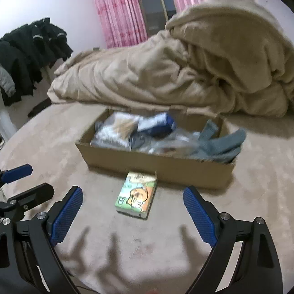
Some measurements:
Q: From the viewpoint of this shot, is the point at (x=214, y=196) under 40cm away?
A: Yep
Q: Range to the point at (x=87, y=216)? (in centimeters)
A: Around 18.9cm
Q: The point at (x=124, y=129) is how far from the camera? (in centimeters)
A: Around 23.3cm
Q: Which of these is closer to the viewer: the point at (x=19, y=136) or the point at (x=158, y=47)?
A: The point at (x=158, y=47)
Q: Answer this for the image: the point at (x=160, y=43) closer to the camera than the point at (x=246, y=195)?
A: Nope
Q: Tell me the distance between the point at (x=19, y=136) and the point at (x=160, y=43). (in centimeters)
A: Around 70.1cm
